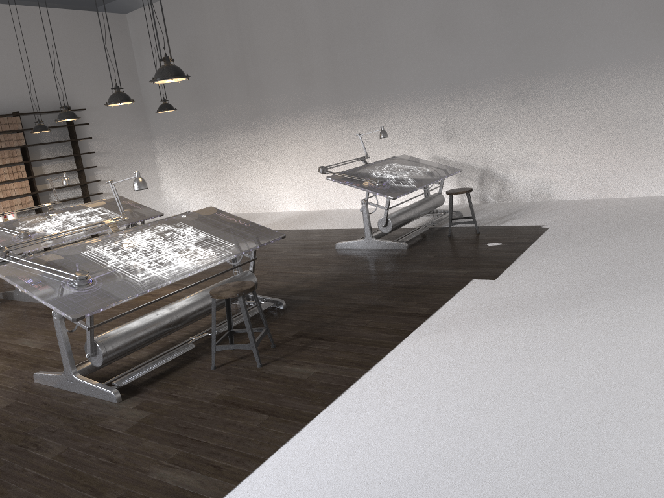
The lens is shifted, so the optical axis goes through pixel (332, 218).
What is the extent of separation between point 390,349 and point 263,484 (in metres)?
1.48

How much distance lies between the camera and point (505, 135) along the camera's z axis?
8251 mm

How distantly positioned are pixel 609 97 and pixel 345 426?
626 cm

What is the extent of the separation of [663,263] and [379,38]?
5.68 metres

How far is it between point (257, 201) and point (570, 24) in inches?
246

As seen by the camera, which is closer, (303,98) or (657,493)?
(657,493)

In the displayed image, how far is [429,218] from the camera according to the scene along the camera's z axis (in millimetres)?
8141

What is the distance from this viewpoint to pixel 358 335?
4.16 m

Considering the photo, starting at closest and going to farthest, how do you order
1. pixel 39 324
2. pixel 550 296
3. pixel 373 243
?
1. pixel 550 296
2. pixel 39 324
3. pixel 373 243

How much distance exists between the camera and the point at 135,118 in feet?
39.8

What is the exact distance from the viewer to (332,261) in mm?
6455

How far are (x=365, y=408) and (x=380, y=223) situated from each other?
3.78 metres

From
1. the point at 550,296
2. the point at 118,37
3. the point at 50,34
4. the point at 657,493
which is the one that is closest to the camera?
the point at 657,493

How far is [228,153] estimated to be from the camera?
1129cm

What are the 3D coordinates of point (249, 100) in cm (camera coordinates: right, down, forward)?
(-154, -221, 1070)

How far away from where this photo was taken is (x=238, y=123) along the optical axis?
11.0m

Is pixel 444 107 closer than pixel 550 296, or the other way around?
pixel 550 296

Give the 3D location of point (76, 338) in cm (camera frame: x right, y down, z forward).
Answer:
(-226, 105, 506)

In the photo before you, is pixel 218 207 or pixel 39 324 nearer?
pixel 39 324

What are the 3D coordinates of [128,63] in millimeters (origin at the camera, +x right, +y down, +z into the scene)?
(-4262, -3252, 12040)

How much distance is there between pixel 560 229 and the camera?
6.38m

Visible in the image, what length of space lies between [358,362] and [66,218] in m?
5.16

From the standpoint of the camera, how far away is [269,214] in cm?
1069
